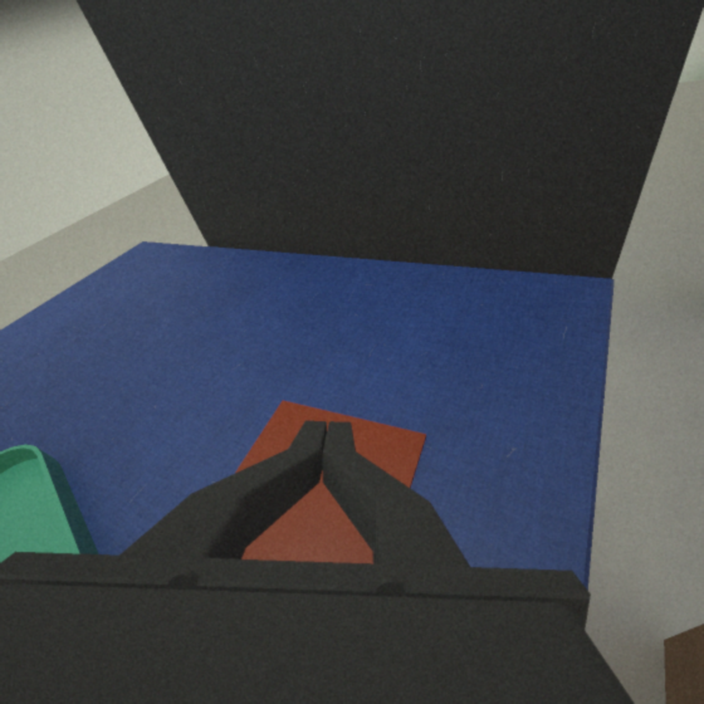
Who is nearer to the camera, the point at x=532, y=211 or the point at x=52, y=421?

The point at x=52, y=421.

Is the point at x=219, y=57 or is the point at x=352, y=298 the farther one from the camera?

The point at x=219, y=57.

In this image, which is closer: the point at x=449, y=10 or the point at x=240, y=55?

The point at x=449, y=10.

Guess how far the point at x=106, y=319 is from the lens. Roughly is fine.

38 cm.

